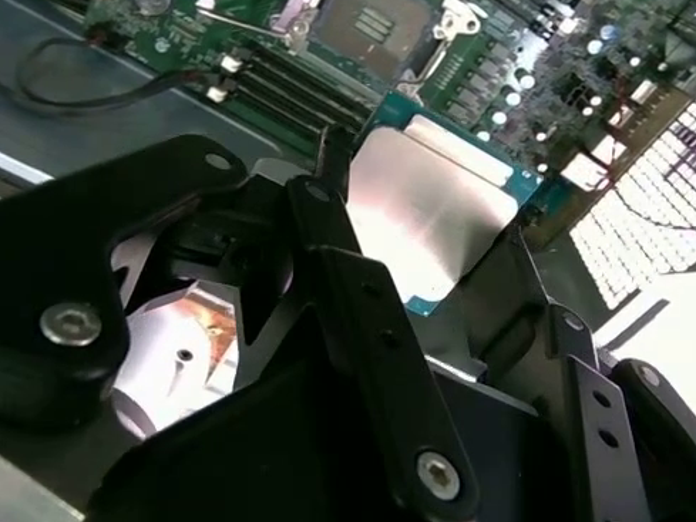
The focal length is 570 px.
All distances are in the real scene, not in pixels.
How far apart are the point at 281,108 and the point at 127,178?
0.26m

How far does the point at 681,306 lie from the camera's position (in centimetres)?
24.4

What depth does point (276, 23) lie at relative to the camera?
0.30m

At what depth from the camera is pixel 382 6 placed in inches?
12.00

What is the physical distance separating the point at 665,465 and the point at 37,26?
13.58 inches

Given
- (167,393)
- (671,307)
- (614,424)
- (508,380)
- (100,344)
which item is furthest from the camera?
(167,393)

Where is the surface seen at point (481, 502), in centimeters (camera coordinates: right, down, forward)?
(1.7, 3.0, 7.1)

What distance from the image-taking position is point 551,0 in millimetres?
299

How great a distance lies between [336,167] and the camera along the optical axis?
136 millimetres

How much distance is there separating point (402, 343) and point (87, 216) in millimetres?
49

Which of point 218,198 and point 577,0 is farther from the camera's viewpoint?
point 577,0

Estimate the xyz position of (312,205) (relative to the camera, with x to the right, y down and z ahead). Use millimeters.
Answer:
(-7, -11, 108)

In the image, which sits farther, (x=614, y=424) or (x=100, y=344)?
(x=614, y=424)

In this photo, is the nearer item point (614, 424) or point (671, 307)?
point (614, 424)

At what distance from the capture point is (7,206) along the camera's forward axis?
7.8 centimetres

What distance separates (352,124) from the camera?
13.46 inches

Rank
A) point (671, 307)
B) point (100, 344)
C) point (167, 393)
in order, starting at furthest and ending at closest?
point (167, 393), point (671, 307), point (100, 344)

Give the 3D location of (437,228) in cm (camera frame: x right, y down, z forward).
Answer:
(2.3, -0.9, 14.7)

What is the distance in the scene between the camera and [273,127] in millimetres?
345

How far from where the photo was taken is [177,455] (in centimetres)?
6.2

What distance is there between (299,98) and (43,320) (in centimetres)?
28.8

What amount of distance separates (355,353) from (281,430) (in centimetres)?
1.4
